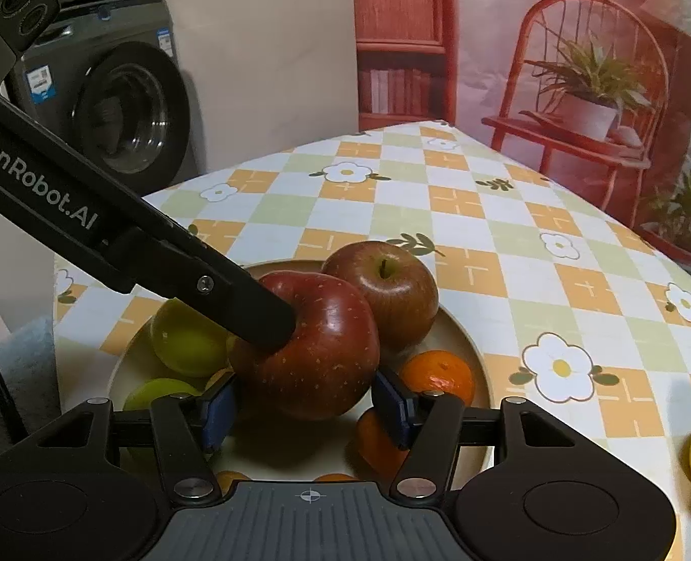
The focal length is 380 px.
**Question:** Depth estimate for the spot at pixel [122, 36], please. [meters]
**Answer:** That's 0.735 meters.

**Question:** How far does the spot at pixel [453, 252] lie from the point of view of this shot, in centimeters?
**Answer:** Its depth is about 30.1 centimeters.

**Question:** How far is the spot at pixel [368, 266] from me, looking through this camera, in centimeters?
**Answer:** About 18.9 centimeters.

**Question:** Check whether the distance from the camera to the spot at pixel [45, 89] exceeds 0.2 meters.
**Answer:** Yes

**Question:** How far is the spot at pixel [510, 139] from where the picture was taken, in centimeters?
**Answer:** It's 74.8 centimeters away.

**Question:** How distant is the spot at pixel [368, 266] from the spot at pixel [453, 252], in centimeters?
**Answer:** Best guess: 13.6 centimeters.

